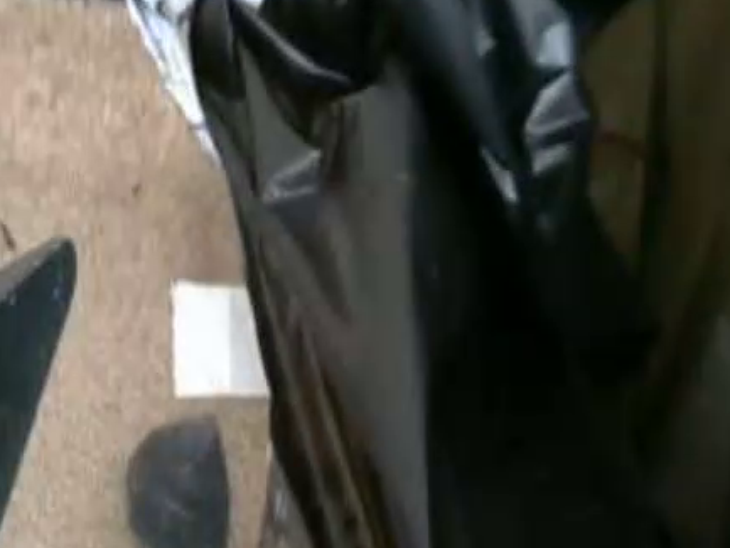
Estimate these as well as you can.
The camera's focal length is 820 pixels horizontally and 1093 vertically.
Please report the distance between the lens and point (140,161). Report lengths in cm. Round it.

48 cm

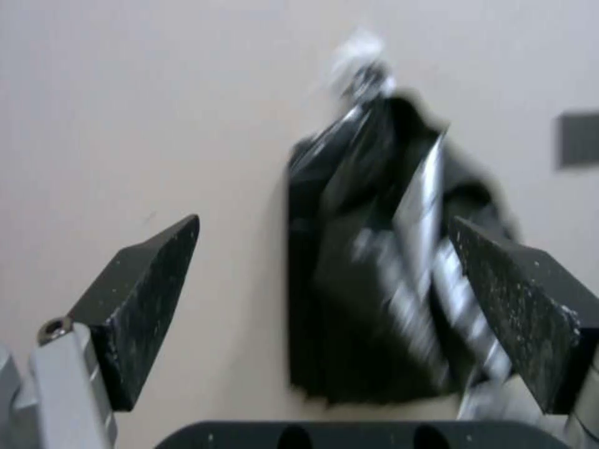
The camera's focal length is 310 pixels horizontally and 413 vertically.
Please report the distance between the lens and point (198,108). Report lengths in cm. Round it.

45 cm

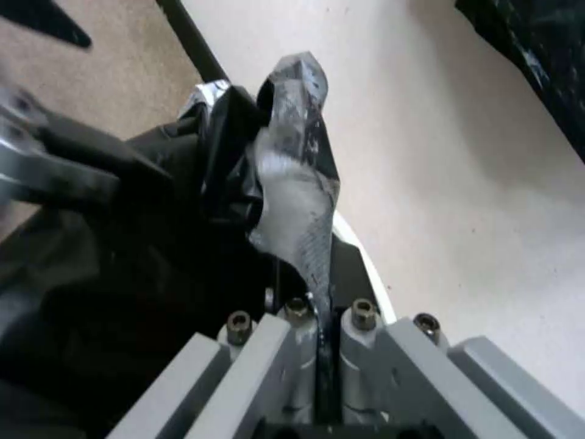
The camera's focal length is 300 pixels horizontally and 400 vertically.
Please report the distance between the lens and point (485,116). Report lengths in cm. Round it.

33 cm

